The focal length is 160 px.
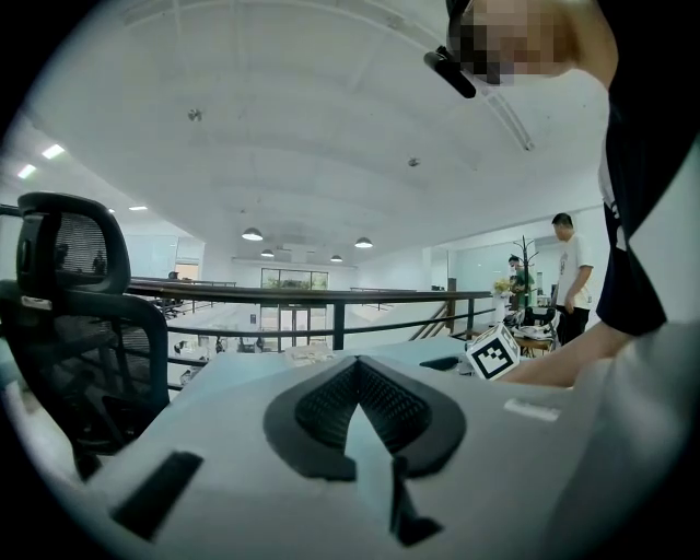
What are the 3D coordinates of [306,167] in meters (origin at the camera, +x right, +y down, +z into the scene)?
(-1.089, -2.444, 3.246)

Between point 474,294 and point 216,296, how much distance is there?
80.26 inches

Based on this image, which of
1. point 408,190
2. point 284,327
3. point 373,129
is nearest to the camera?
point 373,129

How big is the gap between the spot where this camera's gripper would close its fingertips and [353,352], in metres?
0.664

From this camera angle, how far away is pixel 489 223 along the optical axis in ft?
8.523

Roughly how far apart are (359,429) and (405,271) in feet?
16.439

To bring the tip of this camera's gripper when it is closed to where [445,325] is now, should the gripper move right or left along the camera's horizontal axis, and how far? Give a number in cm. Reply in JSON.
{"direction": "right", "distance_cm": 207.4}

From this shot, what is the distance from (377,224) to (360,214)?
0.962 meters

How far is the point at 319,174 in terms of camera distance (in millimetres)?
3480

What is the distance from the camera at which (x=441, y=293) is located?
4.068 ft

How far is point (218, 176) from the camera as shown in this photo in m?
2.955

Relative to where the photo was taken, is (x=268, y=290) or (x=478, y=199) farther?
(x=478, y=199)

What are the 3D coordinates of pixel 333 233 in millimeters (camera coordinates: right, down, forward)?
(-828, -1603, 6030)

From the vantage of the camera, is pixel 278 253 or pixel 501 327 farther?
pixel 278 253

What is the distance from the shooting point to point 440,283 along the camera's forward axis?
5218mm

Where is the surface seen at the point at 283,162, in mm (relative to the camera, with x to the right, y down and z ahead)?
(-1547, -2474, 2998)

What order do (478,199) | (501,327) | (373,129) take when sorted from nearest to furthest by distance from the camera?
(501,327) < (373,129) < (478,199)

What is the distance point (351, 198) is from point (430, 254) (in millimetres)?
2826

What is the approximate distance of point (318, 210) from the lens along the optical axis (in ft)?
17.005

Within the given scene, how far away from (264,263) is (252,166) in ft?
11.763

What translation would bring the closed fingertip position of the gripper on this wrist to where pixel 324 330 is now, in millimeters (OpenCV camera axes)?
(-185, 261, 800)

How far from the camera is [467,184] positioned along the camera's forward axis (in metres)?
2.921

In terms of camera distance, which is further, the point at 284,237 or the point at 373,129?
the point at 284,237

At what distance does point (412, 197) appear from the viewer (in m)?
4.344

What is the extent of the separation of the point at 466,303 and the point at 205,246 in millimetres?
7952

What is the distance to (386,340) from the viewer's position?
2.753 metres

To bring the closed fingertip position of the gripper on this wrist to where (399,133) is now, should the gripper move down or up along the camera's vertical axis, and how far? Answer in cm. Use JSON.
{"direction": "up", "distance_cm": 253.1}
